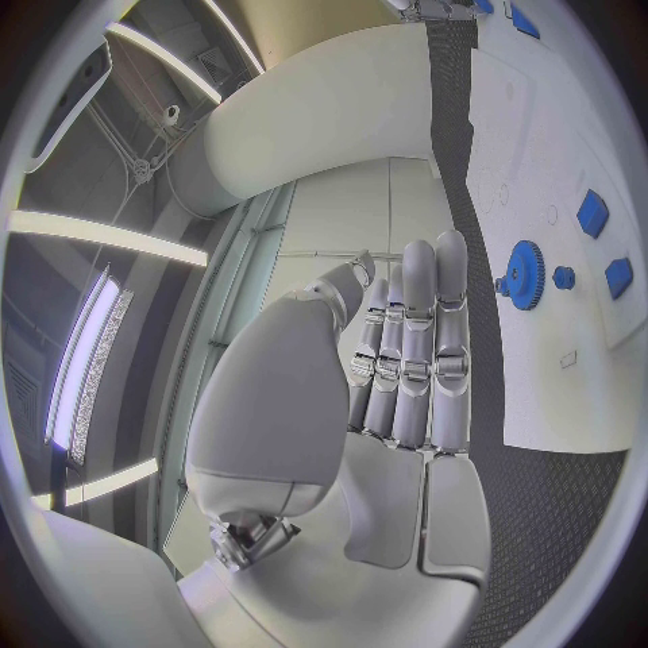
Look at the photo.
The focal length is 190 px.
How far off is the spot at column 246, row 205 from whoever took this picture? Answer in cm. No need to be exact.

The depth is 189 centimetres.

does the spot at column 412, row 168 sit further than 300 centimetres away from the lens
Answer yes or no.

No.

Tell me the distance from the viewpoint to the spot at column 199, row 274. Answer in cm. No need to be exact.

The spot at column 199, row 274 sits about 137 centimetres away.

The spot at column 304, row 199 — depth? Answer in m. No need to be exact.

Estimated at 1.53 metres.

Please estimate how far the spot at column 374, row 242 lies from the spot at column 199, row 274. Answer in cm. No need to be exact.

Just about 147 centimetres.

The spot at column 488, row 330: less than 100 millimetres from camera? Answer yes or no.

No.

